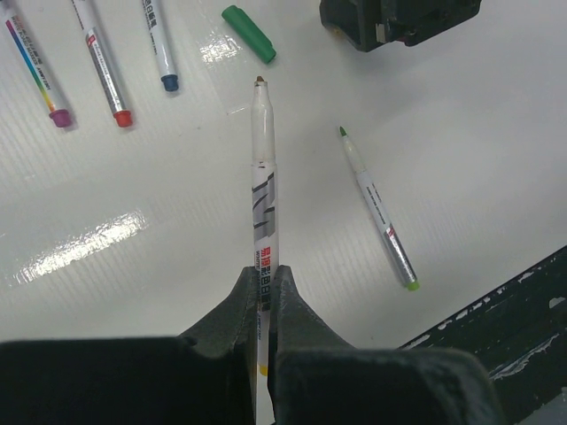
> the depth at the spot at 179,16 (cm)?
It's 22.4 cm away.
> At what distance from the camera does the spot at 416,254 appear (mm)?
The spot at 416,254 sits about 270 mm away.
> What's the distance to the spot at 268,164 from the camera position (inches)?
4.9 in.
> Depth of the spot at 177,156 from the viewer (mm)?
Roughly 228 mm from the viewpoint.
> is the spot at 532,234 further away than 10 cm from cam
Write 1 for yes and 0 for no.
1
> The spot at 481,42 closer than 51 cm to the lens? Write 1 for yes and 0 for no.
1
